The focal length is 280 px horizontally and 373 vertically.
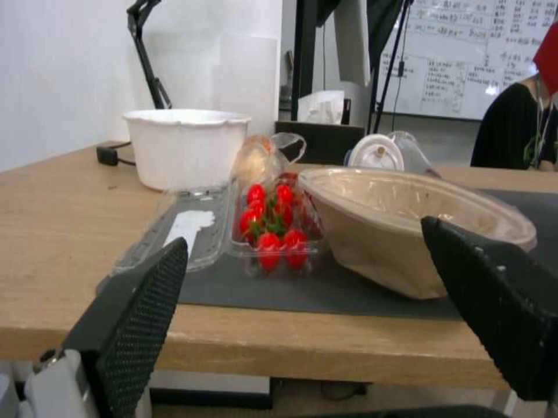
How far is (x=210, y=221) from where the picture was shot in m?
0.347

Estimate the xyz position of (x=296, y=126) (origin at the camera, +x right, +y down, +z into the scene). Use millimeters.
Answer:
(38, -159, 686)

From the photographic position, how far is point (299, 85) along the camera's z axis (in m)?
0.980

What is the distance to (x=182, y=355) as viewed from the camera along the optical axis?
0.650 ft

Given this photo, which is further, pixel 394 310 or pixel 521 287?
pixel 394 310

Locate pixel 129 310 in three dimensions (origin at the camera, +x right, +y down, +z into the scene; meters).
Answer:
(-0.040, 0.019, 0.074)

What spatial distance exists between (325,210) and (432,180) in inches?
5.24

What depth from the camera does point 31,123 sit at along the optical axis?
78.1 cm

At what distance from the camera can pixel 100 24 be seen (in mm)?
722

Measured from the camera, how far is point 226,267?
0.272 metres

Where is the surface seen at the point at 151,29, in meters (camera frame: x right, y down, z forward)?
(-0.338, -0.363, 0.726)

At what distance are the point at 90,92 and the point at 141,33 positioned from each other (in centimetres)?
22.7

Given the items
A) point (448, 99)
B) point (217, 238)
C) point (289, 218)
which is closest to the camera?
point (217, 238)

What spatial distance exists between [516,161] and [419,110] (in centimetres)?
95.5

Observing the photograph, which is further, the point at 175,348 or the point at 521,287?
the point at 175,348

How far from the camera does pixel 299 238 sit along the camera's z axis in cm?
27.3

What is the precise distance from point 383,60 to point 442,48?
1.651 ft

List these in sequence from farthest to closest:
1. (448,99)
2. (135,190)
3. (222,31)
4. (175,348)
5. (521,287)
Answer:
(448,99) → (222,31) → (135,190) → (175,348) → (521,287)

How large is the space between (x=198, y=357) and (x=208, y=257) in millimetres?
68

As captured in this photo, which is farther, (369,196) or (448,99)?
(448,99)

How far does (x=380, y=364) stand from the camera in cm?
19.9

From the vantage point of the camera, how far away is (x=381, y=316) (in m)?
0.230

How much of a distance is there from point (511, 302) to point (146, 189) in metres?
0.488
